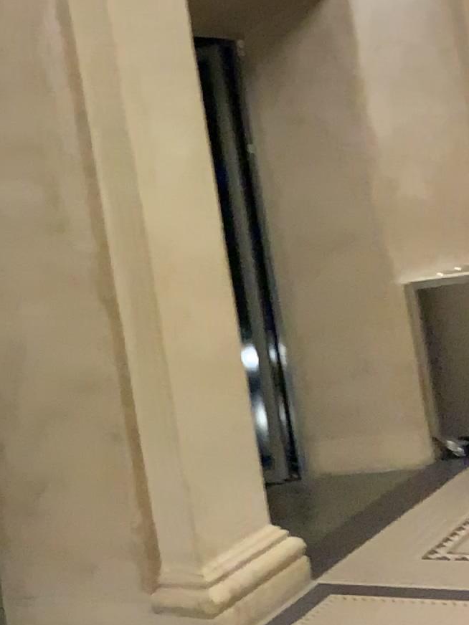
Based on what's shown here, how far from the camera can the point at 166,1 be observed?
4.33 metres

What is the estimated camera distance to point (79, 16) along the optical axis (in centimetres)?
412

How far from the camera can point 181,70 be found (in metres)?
4.41

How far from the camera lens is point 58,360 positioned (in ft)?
14.0

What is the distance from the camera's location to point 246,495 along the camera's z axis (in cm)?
458

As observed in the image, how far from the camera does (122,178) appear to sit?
13.7ft

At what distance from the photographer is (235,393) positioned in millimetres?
4550

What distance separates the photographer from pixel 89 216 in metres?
4.17

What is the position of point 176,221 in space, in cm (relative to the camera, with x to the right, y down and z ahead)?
(-22, -35, 434)

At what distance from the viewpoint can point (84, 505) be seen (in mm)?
4295
